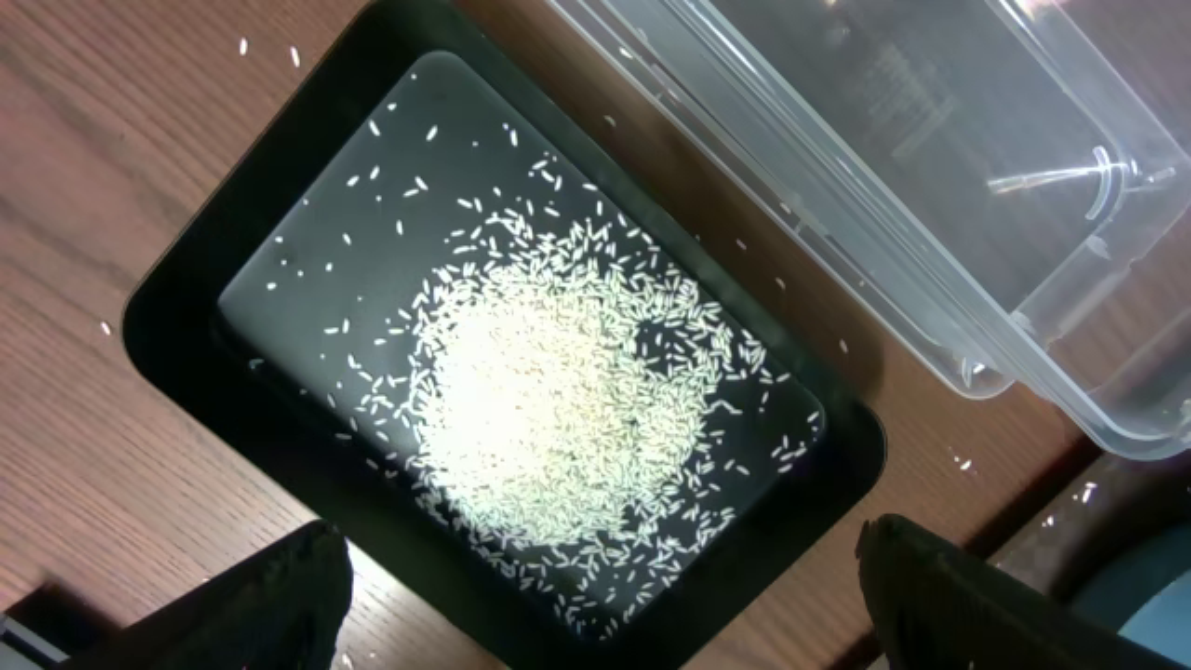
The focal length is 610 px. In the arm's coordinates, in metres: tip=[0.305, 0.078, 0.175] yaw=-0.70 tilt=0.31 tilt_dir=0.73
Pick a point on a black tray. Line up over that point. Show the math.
Black tray: pixel (192, 347)
Where the gripper would land: (580, 348)
Gap right in the picture: about -0.169 m
Gap up in the picture: about 0.002 m
Picture right, in the arm's axes = (cos(yaw), sin(yaw)) = (cos(-0.70), sin(-0.70)) = (0.765, -0.644)
Picture up, in the arm's axes = (-sin(yaw), cos(yaw)) = (0.644, 0.765)
Move = gap right * picture right + gap up * picture up = -0.169 * (0.765, -0.644) + 0.002 * (0.644, 0.765) = (-0.128, 0.110) m
New position = tip + move = (0.305, 0.078) + (-0.128, 0.110) = (0.177, 0.188) m
Distance to move = sqrt((-0.128)^2 + 0.110^2) = 0.169 m
Lined up to begin with (within 0.02 m)? 0.169 >= 0.02, so no
